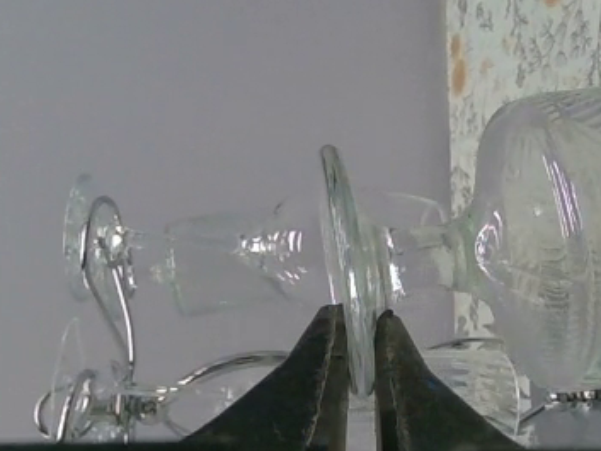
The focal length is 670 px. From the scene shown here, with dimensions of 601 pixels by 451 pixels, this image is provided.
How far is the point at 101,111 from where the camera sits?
72.5 cm

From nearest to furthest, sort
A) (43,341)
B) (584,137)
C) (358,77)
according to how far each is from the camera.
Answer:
(584,137) → (43,341) → (358,77)

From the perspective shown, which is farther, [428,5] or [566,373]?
[428,5]

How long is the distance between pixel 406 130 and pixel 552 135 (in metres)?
0.672

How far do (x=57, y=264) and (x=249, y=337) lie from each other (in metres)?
0.205

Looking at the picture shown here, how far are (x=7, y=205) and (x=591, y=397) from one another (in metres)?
0.568

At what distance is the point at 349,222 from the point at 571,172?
4.7 centimetres

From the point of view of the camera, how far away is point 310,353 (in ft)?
0.365

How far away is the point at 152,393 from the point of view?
0.401m

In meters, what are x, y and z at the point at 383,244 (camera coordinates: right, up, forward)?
(0.018, -0.004, 0.144)

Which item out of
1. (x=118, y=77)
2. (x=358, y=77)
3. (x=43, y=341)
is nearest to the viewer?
(x=43, y=341)

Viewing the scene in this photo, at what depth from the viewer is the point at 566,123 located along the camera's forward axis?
126 millimetres

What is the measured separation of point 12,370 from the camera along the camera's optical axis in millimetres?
666

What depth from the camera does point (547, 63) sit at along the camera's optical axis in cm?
54.6

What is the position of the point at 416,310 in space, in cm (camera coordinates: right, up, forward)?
(13.1, -9.6, 74.1)

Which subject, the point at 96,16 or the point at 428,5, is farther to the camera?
the point at 428,5

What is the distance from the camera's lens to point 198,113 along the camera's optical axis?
74.3cm

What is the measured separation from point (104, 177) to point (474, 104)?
392 millimetres

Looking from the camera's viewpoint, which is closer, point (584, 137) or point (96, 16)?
point (584, 137)

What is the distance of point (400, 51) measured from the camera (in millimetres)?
801

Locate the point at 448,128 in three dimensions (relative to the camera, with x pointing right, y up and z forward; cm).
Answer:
(17.1, 11.1, 75.9)

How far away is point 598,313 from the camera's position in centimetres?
11.8

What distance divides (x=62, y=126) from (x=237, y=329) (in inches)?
10.84
